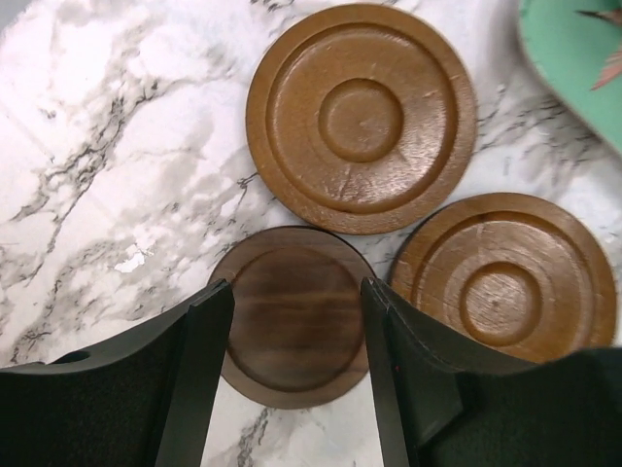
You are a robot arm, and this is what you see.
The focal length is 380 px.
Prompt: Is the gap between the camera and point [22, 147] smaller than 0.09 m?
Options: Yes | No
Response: No

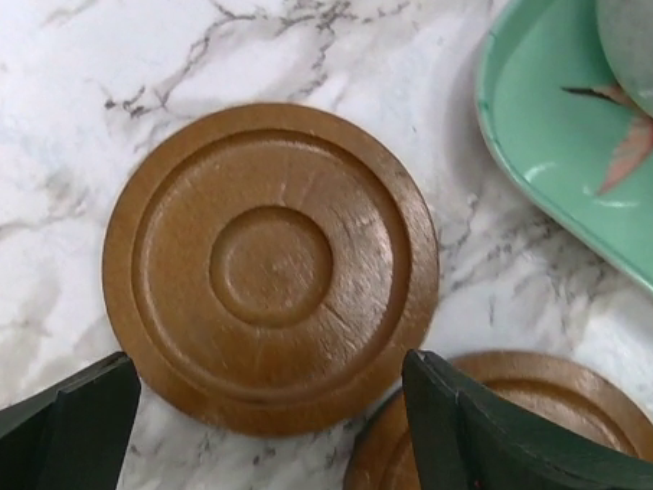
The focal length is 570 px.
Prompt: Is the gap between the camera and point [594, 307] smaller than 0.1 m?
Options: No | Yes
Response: No

